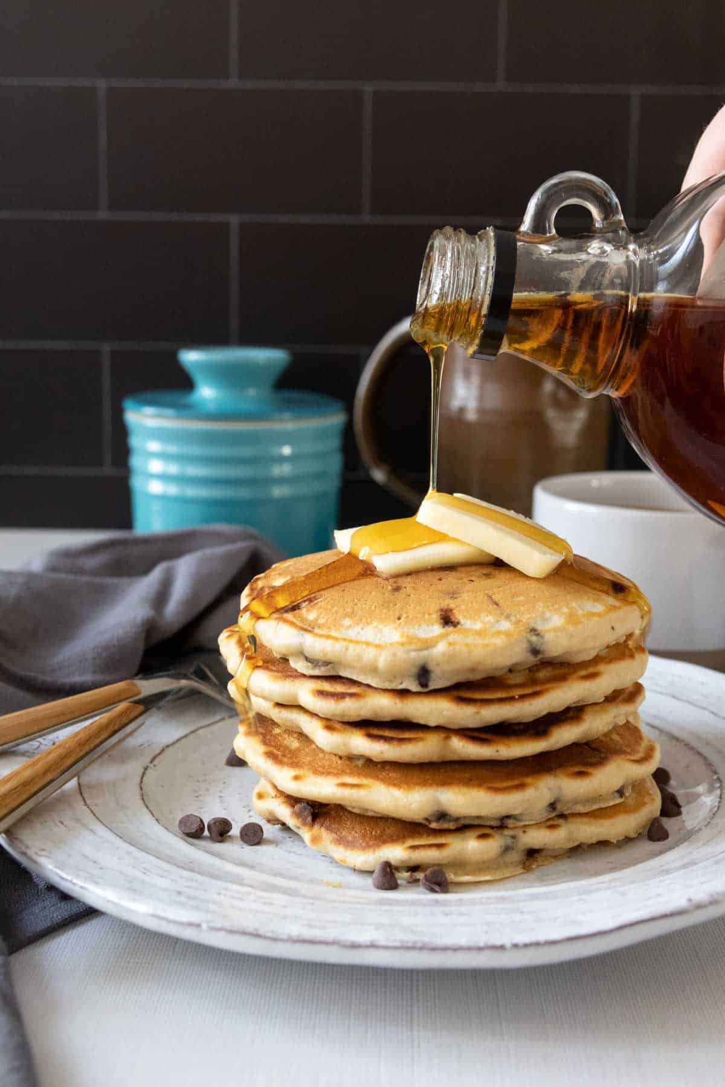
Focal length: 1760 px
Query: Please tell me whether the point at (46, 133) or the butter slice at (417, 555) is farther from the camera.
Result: The point at (46, 133) is the more distant one.
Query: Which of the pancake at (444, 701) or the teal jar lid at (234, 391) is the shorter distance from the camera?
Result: The pancake is closer to the camera.
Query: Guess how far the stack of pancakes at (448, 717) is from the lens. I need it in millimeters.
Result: The camera is 450 mm from the stack of pancakes at (448, 717).
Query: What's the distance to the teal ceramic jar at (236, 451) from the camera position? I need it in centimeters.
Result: Maybe 78.8 cm.
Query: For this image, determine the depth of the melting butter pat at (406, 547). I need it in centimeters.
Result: About 49.2 cm.
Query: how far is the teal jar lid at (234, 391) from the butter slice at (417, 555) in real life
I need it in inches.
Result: Straight line: 13.1 in.
